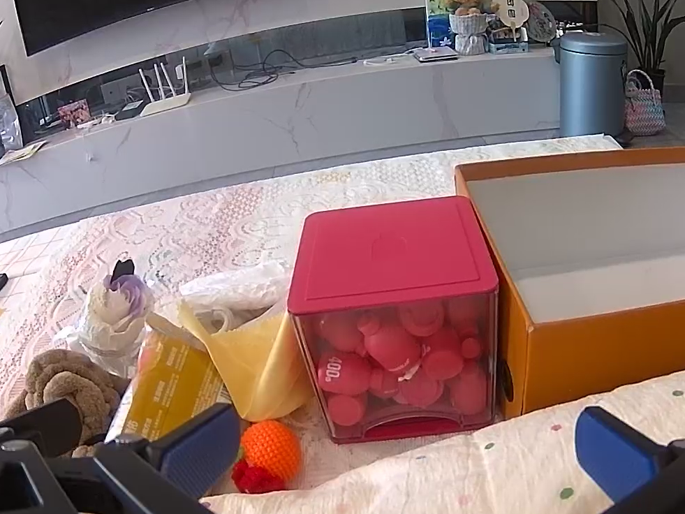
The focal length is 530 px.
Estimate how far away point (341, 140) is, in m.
1.854
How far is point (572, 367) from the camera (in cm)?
27.3
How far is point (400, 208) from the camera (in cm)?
36.6
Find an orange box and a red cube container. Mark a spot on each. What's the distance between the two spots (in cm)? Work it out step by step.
Orange box: pixel (644, 263), depth ≈ 48.5 cm
Red cube container: pixel (392, 291), depth ≈ 28.7 cm
Gap in the image plane ≈ 24.3 cm
Depth gap = 48.5 − 28.7 = 19.8 cm
Total distance = √(gap in the image plane² + depth gap²) = √(24.3² + 19.8²) = 31.3 cm
